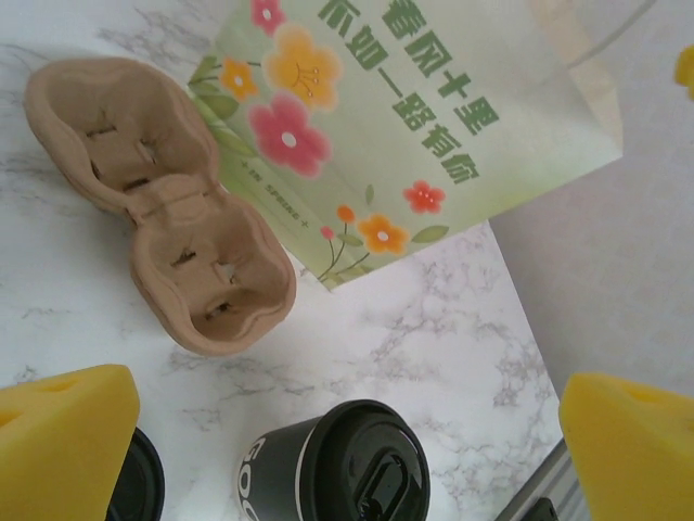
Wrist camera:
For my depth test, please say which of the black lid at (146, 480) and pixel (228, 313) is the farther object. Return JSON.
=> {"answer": "pixel (228, 313)"}
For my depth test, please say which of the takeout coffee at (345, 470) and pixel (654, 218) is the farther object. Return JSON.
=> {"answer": "pixel (654, 218)"}
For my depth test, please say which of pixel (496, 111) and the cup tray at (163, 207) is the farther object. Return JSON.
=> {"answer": "cup tray at (163, 207)"}
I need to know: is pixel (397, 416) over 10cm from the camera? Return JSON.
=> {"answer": true}
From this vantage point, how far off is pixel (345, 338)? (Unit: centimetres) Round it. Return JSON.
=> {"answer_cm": 41}
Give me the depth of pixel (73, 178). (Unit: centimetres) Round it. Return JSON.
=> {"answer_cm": 24}
